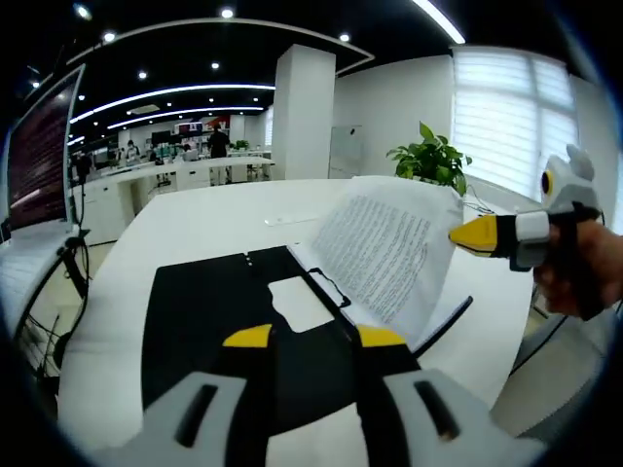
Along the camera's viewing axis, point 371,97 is 111 inches out.
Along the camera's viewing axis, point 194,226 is 19 inches out.
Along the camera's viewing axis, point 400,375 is 2 inches out.
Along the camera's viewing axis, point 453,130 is 72 inches out.
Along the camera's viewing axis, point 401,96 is 92 inches out.
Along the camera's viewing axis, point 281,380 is 6 inches out.
